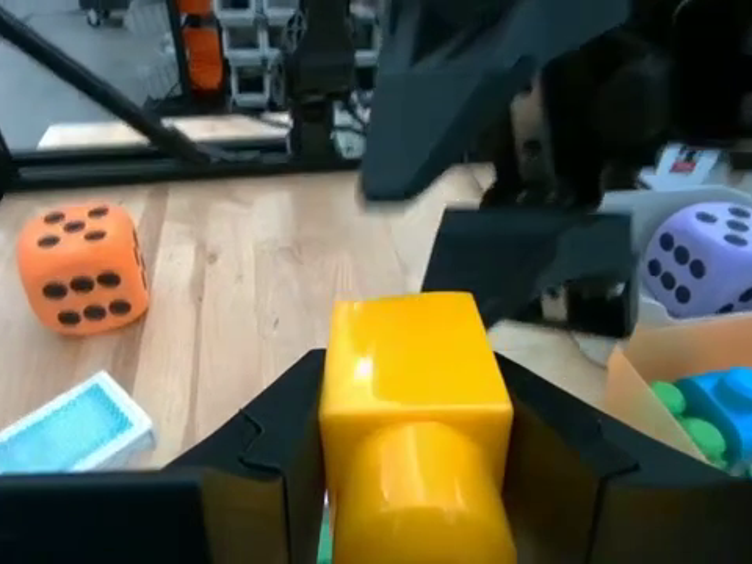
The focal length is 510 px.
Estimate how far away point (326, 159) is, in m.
0.617
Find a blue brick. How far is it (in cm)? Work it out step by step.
Location: (727, 394)
Opposite edges: (719, 372), (743, 462)
Apparent span = √((743 - 719)² + (462 - 372)²) = 93 px
True span ≈ 5.7 cm
Distance from the camera = focal length · true span / apparent span = 510 · 5.7 / 93 = 31.3 cm
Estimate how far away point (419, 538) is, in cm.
6.6
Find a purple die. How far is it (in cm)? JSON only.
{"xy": [724, 257], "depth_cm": 39.0}
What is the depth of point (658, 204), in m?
0.456
